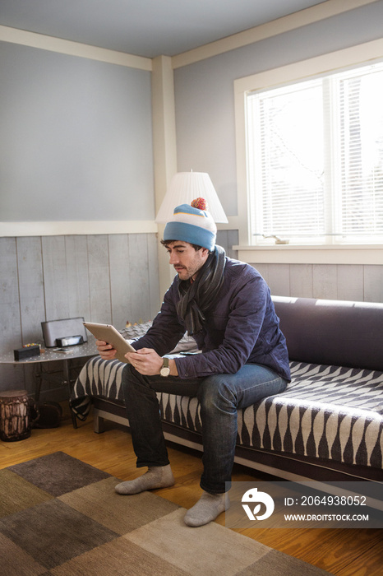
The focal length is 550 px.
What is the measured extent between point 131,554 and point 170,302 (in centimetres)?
103

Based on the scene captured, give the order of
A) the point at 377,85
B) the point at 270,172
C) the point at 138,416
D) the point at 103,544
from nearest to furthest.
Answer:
the point at 103,544 < the point at 138,416 < the point at 377,85 < the point at 270,172

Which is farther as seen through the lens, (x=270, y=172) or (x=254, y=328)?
(x=270, y=172)

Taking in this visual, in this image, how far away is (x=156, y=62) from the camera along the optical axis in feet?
13.6

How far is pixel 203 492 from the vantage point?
2.18 m

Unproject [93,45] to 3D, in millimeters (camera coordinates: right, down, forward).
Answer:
(-681, -1677, 3811)

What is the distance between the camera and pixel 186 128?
414 centimetres

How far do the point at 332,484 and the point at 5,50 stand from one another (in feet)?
10.1

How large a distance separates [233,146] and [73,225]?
48.4 inches

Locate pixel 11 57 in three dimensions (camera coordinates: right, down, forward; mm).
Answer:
(-1124, -1443, 3441)

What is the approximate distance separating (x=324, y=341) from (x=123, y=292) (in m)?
1.76

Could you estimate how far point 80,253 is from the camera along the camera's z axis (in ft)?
12.5

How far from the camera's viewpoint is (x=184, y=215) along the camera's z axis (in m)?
2.25

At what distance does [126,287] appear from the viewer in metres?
4.10

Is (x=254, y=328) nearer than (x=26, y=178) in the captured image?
Yes

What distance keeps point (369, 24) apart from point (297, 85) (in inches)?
21.5

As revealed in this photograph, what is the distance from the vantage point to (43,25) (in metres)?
3.41

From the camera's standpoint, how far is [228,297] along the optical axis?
2258 millimetres

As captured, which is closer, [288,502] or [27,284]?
[288,502]

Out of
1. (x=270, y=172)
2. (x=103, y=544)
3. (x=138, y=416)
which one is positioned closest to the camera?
(x=103, y=544)

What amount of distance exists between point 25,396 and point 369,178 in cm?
231

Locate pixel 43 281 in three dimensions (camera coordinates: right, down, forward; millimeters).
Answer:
(-975, -41, 3635)

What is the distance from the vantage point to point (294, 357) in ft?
9.66
